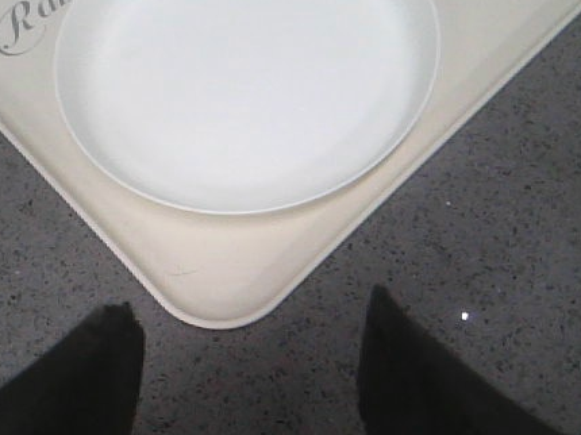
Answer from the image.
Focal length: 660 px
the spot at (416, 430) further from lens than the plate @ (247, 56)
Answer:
nope
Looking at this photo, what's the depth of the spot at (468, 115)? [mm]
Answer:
311mm
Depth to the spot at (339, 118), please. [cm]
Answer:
31.6cm
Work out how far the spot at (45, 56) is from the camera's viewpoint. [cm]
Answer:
34.5cm
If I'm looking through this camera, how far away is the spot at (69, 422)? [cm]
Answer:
8.7cm
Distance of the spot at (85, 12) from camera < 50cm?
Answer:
yep
